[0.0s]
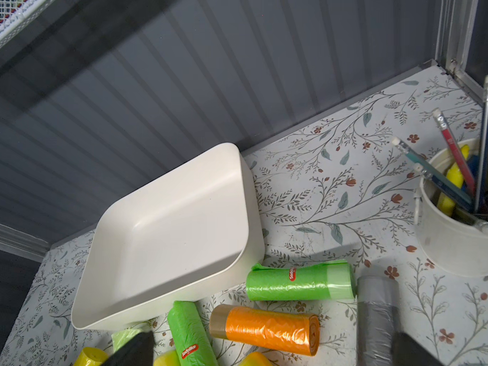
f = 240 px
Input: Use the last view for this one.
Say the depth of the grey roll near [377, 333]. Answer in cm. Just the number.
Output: 25.4
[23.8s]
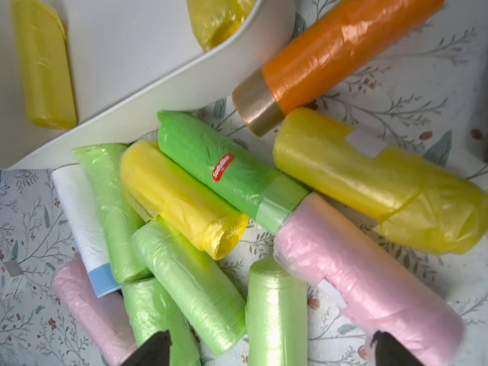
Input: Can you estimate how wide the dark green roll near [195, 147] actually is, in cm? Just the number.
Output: 4.4
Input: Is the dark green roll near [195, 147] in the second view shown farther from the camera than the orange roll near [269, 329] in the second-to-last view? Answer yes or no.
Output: no
